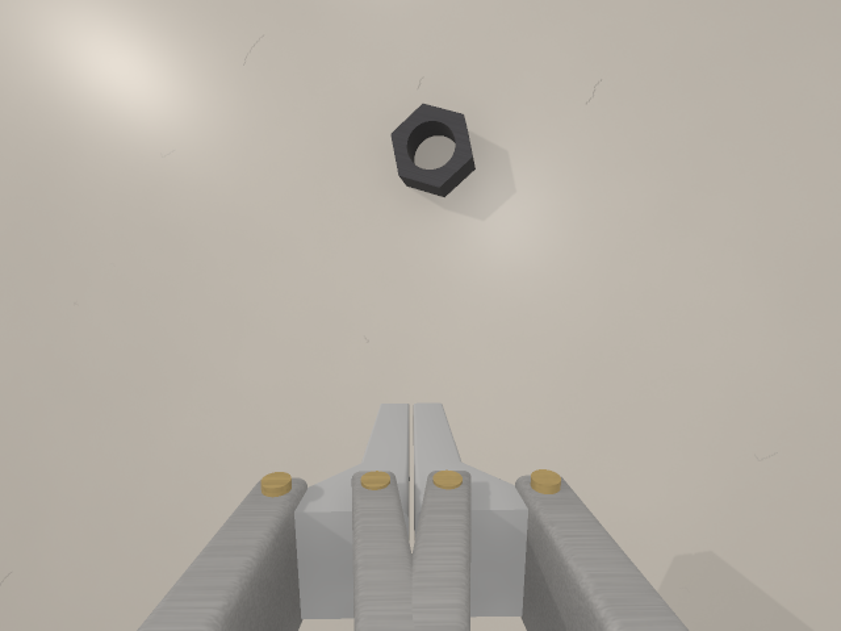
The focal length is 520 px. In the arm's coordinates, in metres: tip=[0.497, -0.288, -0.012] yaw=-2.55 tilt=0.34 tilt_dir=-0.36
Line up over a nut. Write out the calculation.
Nut: at (422, 130)
Where the gripper would land: (449, 401)
Offset right in the image ≈ -0.007 m
Offset up in the image ≈ 0.095 m
Image right, in the arm's axes = (cos(yaw), sin(yaw)) = (cos(-2.55), sin(-2.55)) = (-0.830, -0.558)
Image up, in the arm's axes = (-sin(yaw), cos(yaw)) = (0.558, -0.830)
Move = offset right × image right + offset up × image up = -0.007 × (-0.830, -0.558) + 0.095 × (0.558, -0.830) = (0.059, -0.075) m
New position = tip + move = (0.497, -0.288) + (0.059, -0.075) = (0.556, -0.363) m
Distance to move = √(0.059² + (-0.075)²) = 0.095 m
Lined up already (within 0.02 m)? 0.095 ≥ 0.02, so no
